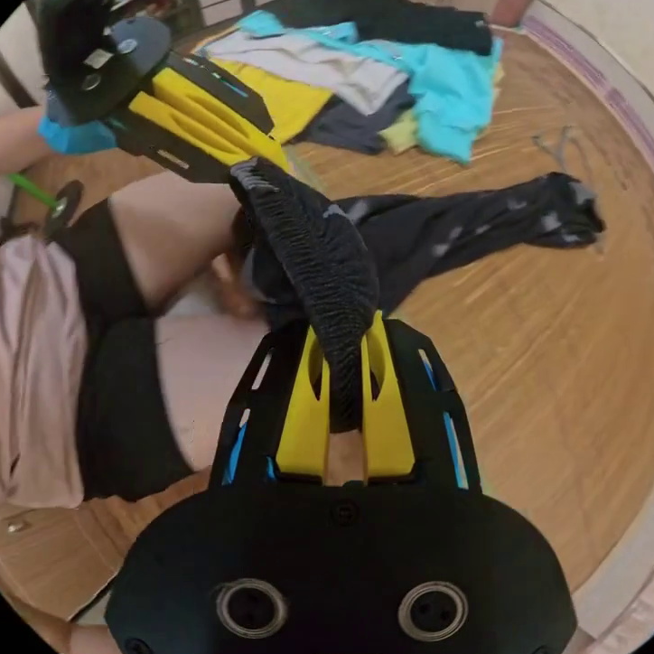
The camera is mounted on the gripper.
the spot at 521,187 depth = 31.4 cm.
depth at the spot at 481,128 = 32.6 cm.
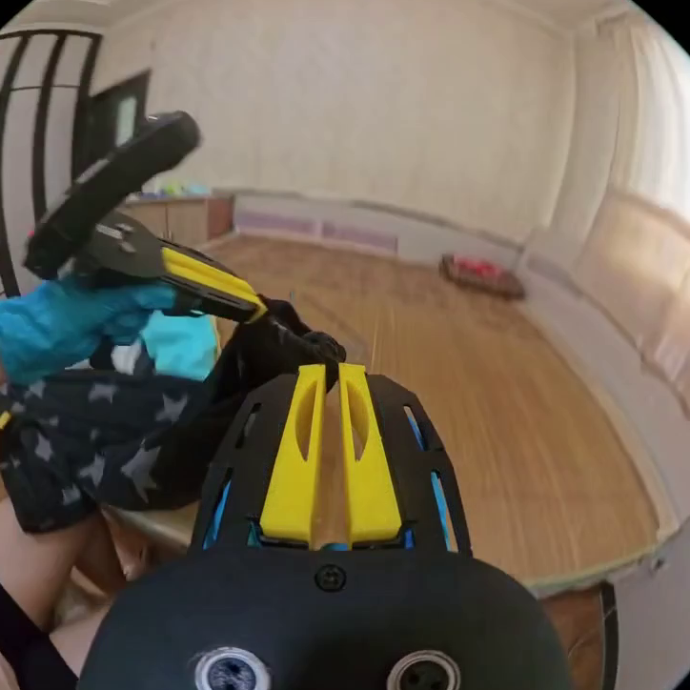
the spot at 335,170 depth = 159.9 cm.
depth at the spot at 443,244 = 175.9 cm.
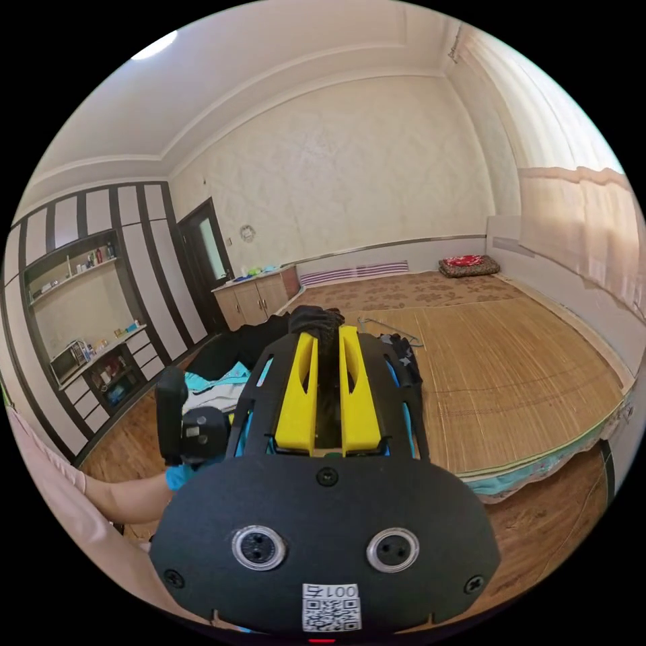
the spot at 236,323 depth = 223.5 cm.
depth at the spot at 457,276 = 139.1 cm.
